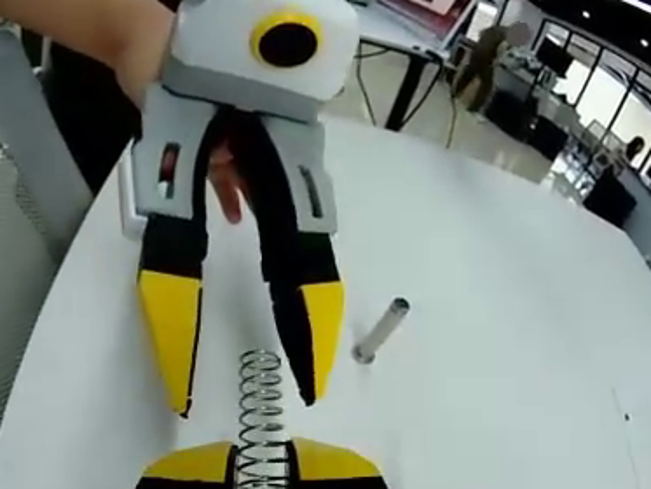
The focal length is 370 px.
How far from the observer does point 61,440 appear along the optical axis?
0.14 m

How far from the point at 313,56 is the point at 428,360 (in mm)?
224

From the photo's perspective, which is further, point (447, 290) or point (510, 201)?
point (510, 201)

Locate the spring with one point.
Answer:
[260, 430]

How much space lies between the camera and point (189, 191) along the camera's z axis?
0.426ft

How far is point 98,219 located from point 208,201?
99 mm

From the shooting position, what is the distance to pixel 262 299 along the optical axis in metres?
0.26

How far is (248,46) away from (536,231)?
0.55 m

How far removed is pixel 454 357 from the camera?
27.8cm

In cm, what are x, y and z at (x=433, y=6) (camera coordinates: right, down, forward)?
(21.4, -42.2, 54.2)

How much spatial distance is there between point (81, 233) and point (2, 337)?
0.11m

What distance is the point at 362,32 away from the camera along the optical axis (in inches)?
19.42

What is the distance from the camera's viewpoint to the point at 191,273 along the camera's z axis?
0.12m

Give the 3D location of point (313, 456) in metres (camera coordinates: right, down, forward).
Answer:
(-0.001, 0.058, 0.090)

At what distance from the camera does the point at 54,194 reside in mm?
237

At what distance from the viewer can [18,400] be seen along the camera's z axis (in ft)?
0.46

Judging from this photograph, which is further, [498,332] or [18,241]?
[498,332]
